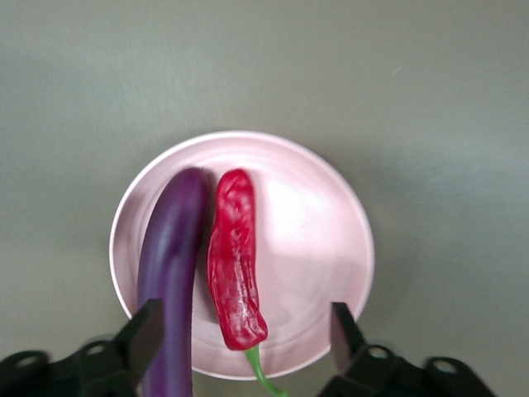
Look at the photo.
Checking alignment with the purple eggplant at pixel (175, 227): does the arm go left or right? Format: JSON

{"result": "left"}

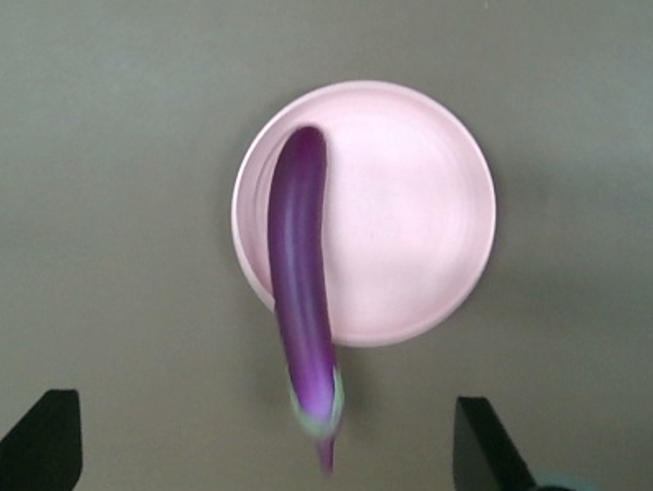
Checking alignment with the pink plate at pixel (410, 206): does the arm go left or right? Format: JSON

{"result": "right"}

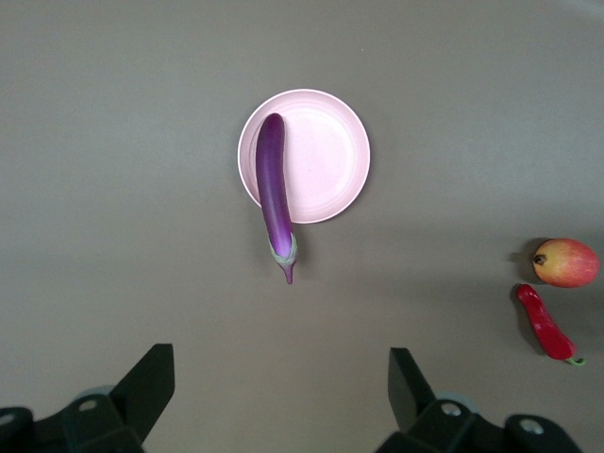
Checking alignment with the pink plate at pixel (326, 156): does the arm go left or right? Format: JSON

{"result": "right"}

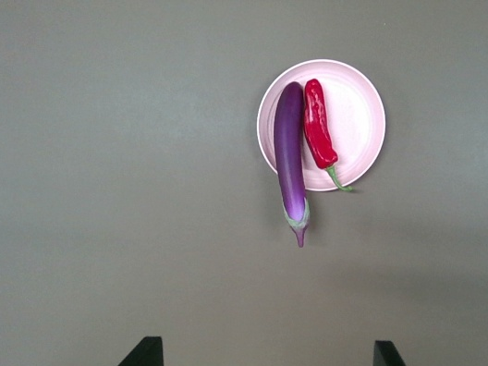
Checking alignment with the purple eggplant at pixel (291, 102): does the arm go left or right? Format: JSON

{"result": "right"}

